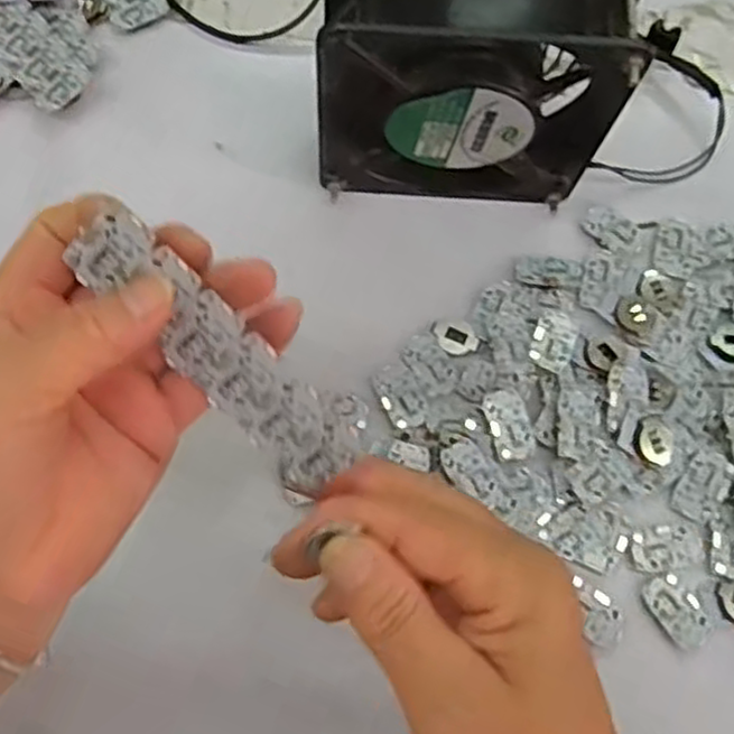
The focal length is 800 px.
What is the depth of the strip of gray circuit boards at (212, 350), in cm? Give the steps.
Edges: (86, 225), (339, 474)
Actual size ≈ 10.9 cm
Size in the image = √((339 − 86)² + (474 − 225)²) = 355 px
Depth = focal length × actual size / size in the image = 800 × 10.9 / 355 = 24.6 cm
